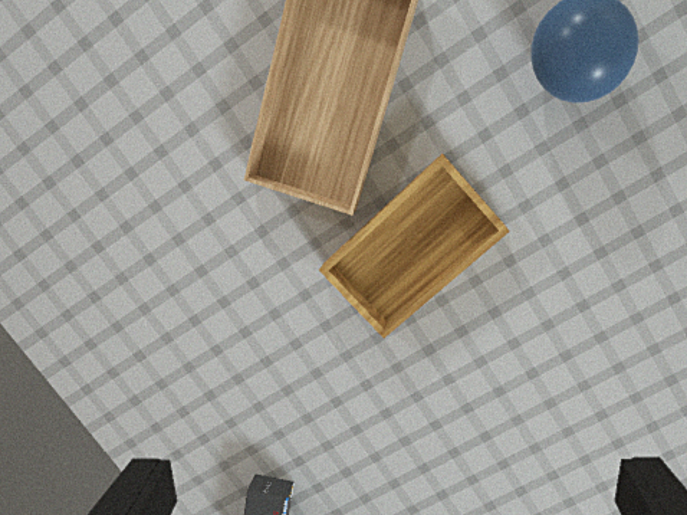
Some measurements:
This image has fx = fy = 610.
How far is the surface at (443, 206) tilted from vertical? 90°
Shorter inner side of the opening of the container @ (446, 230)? 5 centimeters
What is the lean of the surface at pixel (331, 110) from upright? 90°
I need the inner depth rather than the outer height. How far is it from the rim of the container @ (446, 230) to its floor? 2 centimeters
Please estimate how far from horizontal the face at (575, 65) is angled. 30°
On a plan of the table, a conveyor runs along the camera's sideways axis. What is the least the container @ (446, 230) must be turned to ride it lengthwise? 44°
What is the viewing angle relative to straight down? 14°
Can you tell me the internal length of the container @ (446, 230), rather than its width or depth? 10 centimeters
